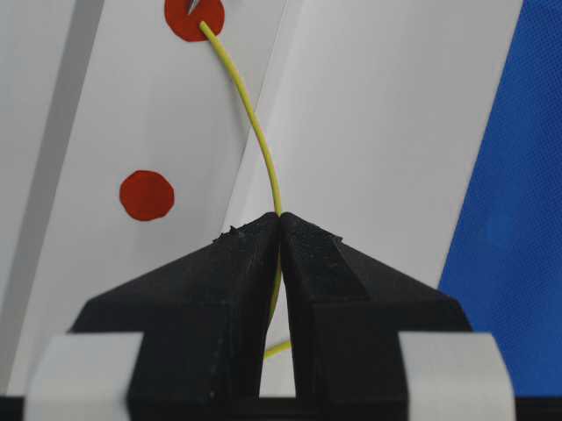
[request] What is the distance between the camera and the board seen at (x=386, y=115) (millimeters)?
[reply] 215 millimeters or so.
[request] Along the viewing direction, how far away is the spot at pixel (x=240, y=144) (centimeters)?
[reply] Approximately 18 centimeters.
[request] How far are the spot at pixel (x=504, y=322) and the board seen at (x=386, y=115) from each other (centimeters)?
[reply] 10 centimeters or so.
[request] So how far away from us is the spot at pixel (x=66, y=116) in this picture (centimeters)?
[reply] I'd say 18 centimeters.
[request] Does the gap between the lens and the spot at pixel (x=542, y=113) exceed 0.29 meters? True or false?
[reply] false
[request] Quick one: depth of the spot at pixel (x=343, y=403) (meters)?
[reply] Roughly 0.06 meters.
